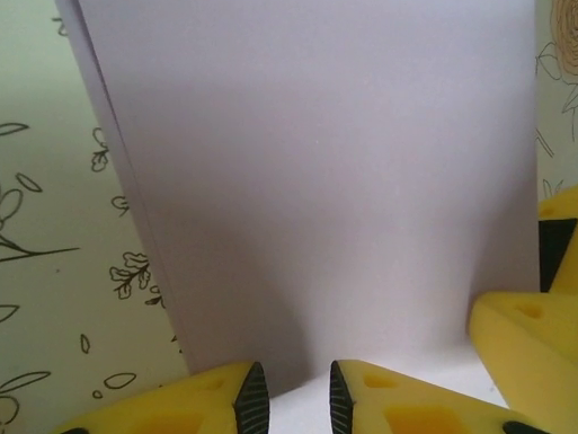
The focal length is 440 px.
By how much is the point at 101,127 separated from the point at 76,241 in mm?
19

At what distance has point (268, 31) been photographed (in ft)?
0.260

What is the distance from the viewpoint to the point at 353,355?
0.107m

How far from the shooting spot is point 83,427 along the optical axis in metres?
0.065

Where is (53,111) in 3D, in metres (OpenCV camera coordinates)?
(-0.035, -0.016, 0.065)

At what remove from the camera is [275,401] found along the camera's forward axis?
97mm

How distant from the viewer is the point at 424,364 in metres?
0.119

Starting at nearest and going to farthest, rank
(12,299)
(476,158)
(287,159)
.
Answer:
(12,299), (287,159), (476,158)

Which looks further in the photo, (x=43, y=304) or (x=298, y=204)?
(x=298, y=204)

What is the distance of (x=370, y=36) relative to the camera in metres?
0.089

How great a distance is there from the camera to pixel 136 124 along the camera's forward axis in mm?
72

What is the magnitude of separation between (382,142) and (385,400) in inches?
2.08

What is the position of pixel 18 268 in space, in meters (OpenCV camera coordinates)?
(-0.041, 0.008, 0.065)

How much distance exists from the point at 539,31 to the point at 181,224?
12.5 centimetres

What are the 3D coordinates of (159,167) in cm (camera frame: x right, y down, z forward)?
(-2.2, -0.8, 7.5)

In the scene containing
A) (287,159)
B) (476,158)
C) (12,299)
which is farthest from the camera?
(476,158)

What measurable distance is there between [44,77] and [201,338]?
52mm

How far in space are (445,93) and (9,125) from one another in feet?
0.281

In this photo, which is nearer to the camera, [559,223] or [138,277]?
[138,277]

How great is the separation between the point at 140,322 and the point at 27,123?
0.037m

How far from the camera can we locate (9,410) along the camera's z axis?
2.66 inches

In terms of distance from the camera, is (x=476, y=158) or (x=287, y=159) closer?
(x=287, y=159)

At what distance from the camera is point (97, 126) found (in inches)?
2.70
